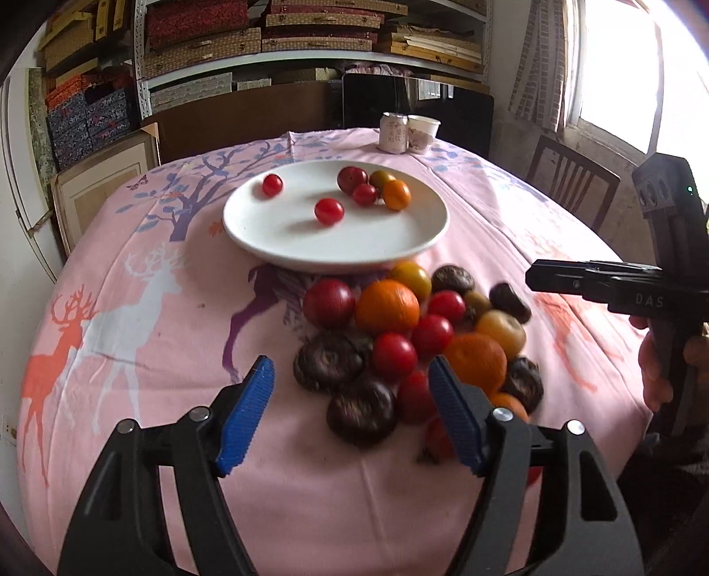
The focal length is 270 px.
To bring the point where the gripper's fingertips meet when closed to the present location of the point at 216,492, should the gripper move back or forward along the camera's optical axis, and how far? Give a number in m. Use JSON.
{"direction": "back", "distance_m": 0.085}

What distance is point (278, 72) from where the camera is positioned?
0.99 metres

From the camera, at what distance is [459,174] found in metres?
0.47

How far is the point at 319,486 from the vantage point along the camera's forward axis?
125mm

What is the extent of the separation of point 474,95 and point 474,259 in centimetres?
149.9

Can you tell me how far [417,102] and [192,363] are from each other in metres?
1.44

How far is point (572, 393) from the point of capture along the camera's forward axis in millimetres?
154

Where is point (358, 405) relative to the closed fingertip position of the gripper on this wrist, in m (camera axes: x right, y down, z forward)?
(0.005, 0.030, 0.016)

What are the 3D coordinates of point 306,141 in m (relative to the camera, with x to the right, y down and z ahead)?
(-0.109, -0.370, 0.591)

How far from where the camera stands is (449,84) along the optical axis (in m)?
1.07

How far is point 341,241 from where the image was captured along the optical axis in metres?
0.28

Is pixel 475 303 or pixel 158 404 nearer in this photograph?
pixel 158 404

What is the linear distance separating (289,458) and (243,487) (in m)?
0.04

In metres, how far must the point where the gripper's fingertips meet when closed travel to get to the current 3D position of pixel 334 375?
0.04

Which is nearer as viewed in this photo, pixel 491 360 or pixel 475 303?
pixel 491 360

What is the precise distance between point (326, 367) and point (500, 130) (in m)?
1.82

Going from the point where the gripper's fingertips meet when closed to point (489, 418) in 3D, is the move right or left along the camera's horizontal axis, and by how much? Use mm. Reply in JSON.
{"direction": "right", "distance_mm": 43}

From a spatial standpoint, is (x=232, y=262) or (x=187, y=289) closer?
(x=187, y=289)

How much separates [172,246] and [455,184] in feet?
1.48

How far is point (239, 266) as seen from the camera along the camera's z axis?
10.15 inches

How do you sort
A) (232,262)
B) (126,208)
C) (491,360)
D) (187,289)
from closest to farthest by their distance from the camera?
(491,360) → (187,289) → (232,262) → (126,208)

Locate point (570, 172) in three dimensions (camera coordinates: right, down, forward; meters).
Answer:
(0.787, -0.429, 0.666)

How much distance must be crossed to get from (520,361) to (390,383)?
97 millimetres

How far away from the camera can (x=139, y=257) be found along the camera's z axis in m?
0.26

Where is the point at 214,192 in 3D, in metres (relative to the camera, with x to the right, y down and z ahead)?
(-0.224, -0.163, 0.386)

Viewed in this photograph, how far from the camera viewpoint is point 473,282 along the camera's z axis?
0.750 feet

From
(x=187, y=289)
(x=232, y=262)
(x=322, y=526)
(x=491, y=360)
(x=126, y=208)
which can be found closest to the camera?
(x=322, y=526)
